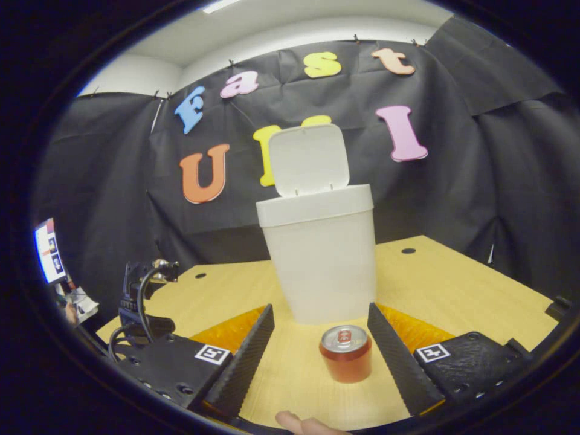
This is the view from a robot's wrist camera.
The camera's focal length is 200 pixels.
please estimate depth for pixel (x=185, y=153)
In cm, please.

88.9 cm

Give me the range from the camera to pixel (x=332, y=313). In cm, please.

32.6 cm

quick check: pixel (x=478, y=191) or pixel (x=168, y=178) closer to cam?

pixel (x=478, y=191)

